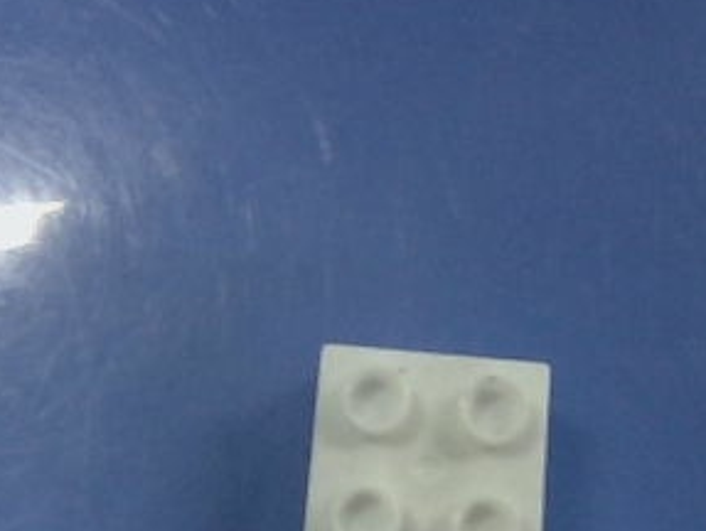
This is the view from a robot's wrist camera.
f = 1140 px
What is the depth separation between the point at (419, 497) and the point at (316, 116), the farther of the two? 3.7 centimetres
